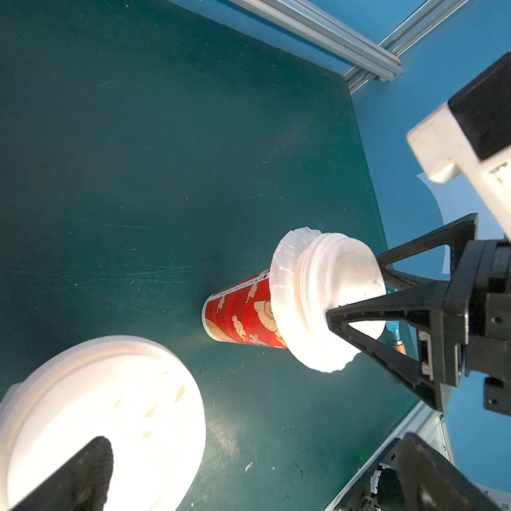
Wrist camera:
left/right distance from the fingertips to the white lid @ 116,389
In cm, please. 6.1 cm left
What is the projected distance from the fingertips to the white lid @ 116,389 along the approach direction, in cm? approximately 3.0 cm
